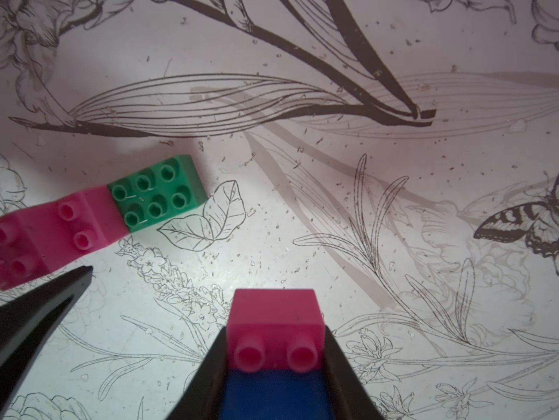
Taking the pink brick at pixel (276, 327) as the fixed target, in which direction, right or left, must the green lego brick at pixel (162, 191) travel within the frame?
right
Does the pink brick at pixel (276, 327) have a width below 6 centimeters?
Yes
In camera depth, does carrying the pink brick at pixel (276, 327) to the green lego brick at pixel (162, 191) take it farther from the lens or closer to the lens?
farther
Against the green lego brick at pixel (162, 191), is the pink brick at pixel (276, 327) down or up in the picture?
down
